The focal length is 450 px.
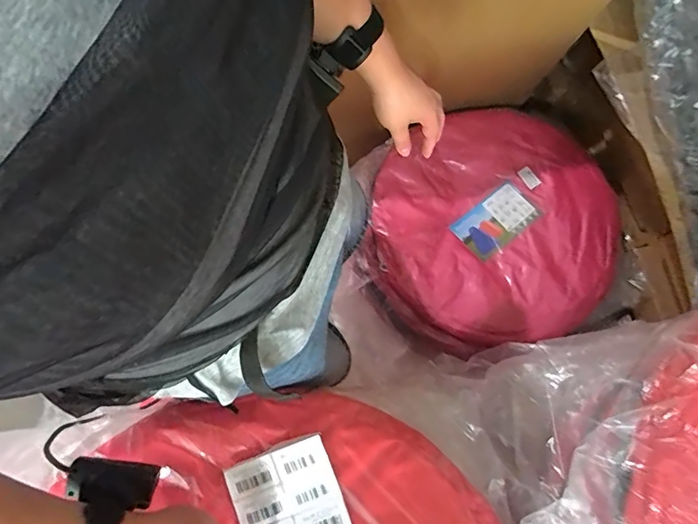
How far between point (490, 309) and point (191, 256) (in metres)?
0.842

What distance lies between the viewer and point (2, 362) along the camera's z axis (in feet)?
0.539

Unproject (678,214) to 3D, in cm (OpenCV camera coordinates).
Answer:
(58.7, -8.5, 80.2)

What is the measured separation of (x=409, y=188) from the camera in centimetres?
101.0

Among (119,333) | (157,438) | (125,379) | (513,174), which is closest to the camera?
(119,333)

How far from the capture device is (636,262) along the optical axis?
105.9 cm

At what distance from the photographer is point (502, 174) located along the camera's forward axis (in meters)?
1.041

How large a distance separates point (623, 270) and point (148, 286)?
45.43 inches

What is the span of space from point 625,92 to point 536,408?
2.321 ft

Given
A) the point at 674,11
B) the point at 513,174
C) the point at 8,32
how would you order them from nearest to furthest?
the point at 8,32 < the point at 674,11 < the point at 513,174

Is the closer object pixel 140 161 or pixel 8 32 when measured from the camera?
pixel 8 32

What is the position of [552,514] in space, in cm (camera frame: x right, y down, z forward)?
(19.7, 24.4, 43.5)

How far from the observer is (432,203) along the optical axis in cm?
101.0

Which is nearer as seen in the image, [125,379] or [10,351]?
[10,351]

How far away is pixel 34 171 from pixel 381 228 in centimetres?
84.7

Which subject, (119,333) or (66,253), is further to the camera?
(119,333)

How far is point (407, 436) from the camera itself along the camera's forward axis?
48.8 cm

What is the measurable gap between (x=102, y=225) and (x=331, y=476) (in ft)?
1.214

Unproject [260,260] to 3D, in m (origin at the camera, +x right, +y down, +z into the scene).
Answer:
(-0.055, -0.001, 0.279)

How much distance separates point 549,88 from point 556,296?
0.633m

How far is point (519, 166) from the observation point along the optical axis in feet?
3.420

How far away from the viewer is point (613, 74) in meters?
0.889

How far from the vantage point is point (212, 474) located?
454 millimetres
